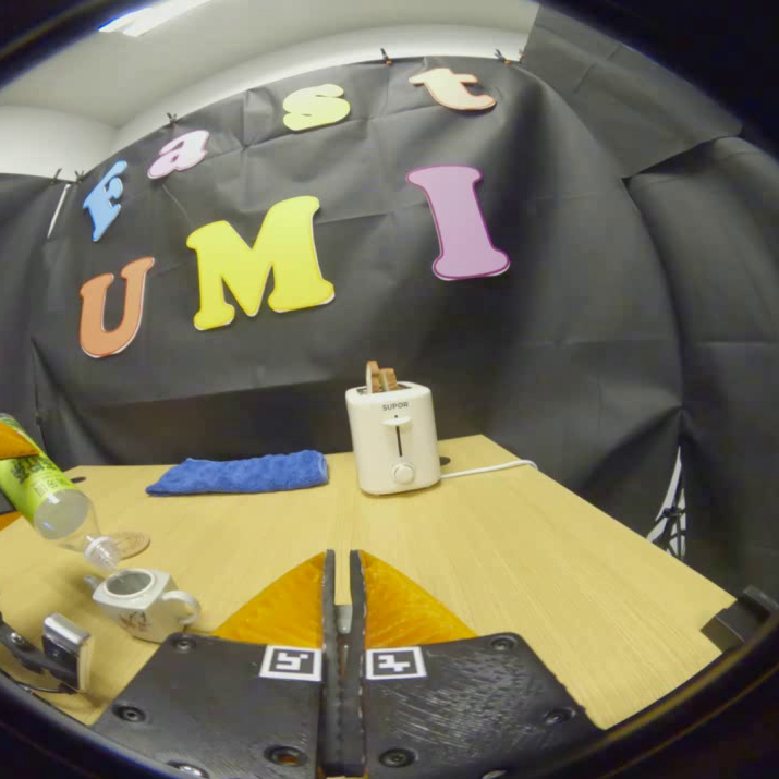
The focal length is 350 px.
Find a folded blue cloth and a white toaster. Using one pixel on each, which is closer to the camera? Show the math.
Folded blue cloth: at (241, 475), depth ≈ 60.0 cm
White toaster: at (394, 436), depth ≈ 47.5 cm
Depths: 47.5 < 60.0
Closer to the camera: white toaster
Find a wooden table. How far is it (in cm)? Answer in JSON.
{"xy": [540, 546], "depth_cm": 27.0}
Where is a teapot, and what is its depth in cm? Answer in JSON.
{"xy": [142, 600], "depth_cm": 16.8}
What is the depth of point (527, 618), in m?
0.18
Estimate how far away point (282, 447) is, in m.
0.76
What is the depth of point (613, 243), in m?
0.50
